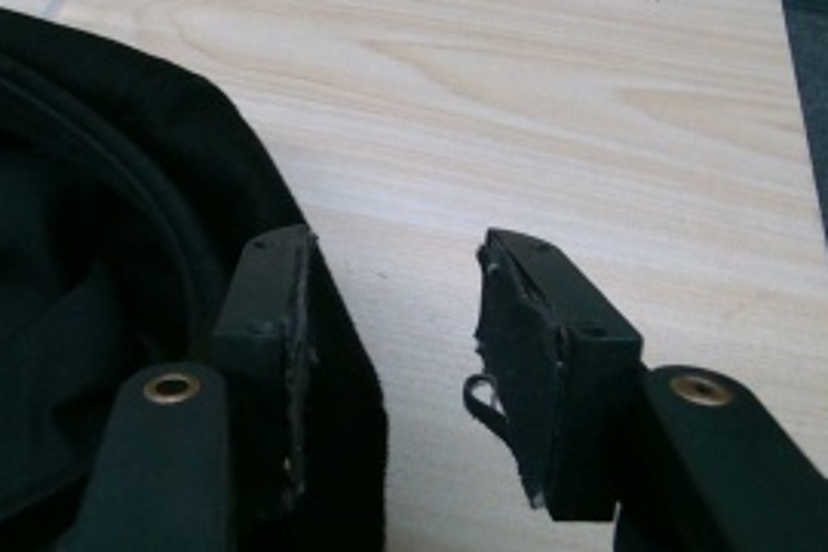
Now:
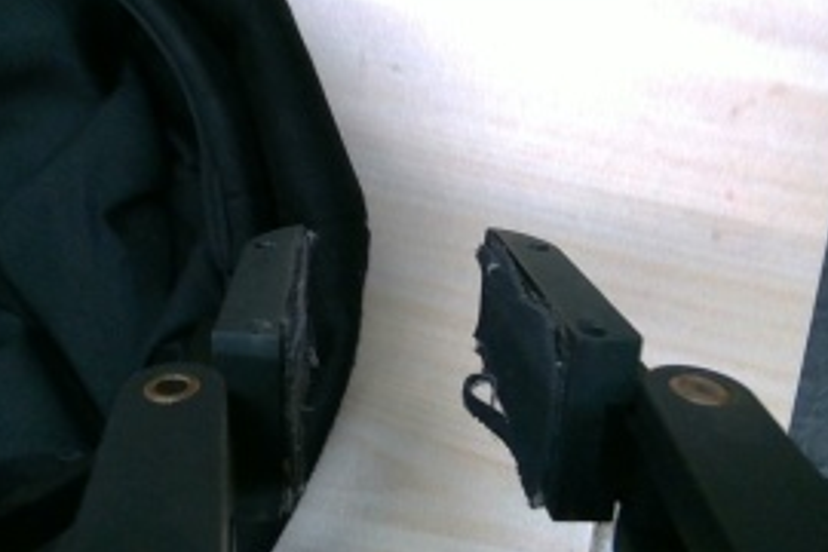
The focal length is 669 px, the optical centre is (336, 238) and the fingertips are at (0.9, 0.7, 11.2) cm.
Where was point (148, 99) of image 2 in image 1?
[118, 295]
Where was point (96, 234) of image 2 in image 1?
[38, 436]
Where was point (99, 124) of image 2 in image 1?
[58, 314]
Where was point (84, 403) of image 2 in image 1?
out of view
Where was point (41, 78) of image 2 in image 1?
out of view
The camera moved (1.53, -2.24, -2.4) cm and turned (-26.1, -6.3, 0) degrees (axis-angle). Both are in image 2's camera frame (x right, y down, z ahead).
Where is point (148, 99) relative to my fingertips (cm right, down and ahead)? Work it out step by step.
Match in image 1: (118, 295)
Lens distortion: small
Without the rotation = (118, 295) rotated by (26.1, 6.3, 0) degrees = (186, -19)
Disparity in y = -19 - 99 = -118 px
Pixels from centre = -19 - 238 = -257 px
Depth = (focal length · move down - pixels from centre · move ahead) / disparity = (669 · (-2.24) - (-257) · (-2.4)) / (-118) = (-1498.56 - 616.8) / (-118) = -2115.36 / (-118) = 17.9 cm
Right of the camera = (x - centre x) · depth / focal length = (148 - 336) · 17.9 / 669 = -5.0 cm
Down from the camera = (y - centre y) · depth / focal length = (99 - 238) · 17.9 / 669 = -3.7 cm
From the fingertips = (right, down, depth) - fingertips = (-5.0, -3.7, 17.9) - (0.9, 0.7, 11.2) = (-5.9, -4.4, 6.7) cm
Between the fingers? no
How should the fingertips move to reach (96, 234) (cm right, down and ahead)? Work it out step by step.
Match in image 1: (38, 436)
Lens distortion: small
Without the rotation = (38, 436) rotated by (26.1, 6.3, 0) degrees = (130, 123)
Disparity in y = 123 - 234 = -111 px
Pixels from centre = 123 - 238 = -115 px
Depth = (focal length · move down - pixels from centre · move ahead) / disparity = (669 · (-2.24) - (-115) · (-2.4)) / (-111) = (-1498.56 - 276) / (-111) = -1774.56 / (-111) = 16.0 cm
Right of the camera = (x - centre x) · depth / focal length = (96 - 336) · 16.0 / 669 = -5.7 cm
Down from the camera = (y - centre y) · depth / focal length = (234 - 238) · 16.0 / 669 = -0.1 cm
From the fingertips = (right, down, depth) - fingertips = (-5.7, -0.1, 16.0) - (0.9, 0.7, 11.2) = (-6.6, -0.8, 4.8) cm
Between the fingers? no
